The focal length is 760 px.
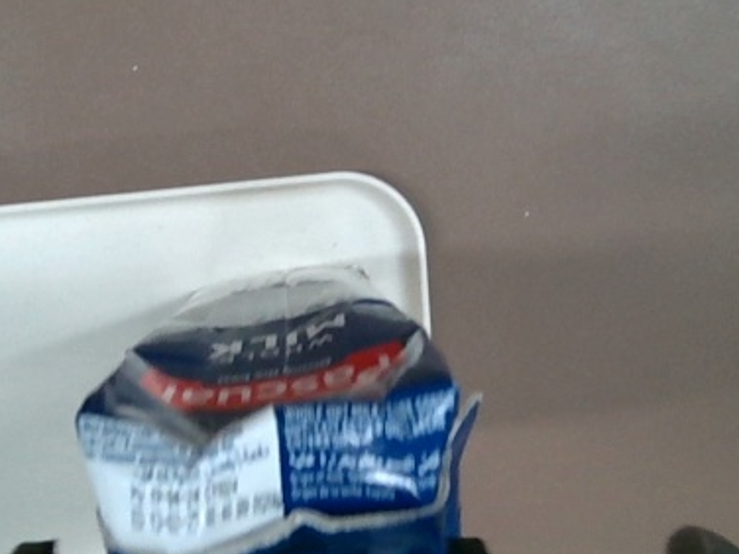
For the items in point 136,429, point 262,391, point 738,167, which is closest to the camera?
point 136,429

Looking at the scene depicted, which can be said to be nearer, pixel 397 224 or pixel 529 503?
pixel 397 224

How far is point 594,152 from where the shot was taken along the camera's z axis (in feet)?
1.075

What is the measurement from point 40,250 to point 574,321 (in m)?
0.229

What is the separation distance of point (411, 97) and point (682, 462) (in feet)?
0.671

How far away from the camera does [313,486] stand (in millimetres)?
125

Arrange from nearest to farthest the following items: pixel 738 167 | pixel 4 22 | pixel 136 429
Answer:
pixel 136 429 < pixel 4 22 < pixel 738 167

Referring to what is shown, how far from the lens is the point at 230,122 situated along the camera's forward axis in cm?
31.0

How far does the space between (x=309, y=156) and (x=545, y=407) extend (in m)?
0.152

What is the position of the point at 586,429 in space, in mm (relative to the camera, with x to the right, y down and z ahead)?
(96, 68, 348)

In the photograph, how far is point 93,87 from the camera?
30.2 centimetres

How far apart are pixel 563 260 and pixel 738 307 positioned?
8.1 cm

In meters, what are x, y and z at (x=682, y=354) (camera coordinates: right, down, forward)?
(0.137, 0.034, 0.346)

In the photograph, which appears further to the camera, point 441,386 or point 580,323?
point 580,323

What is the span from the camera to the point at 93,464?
12.0cm

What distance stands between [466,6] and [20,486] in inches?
10.96

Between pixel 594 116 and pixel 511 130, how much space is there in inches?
1.37

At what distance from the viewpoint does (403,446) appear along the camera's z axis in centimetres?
12.8

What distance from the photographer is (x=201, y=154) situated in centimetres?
31.1

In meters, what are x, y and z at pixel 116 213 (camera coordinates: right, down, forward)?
(-0.104, -0.026, 0.305)

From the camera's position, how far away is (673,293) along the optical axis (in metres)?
0.341

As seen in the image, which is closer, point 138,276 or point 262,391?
point 262,391

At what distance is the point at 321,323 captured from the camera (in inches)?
7.58
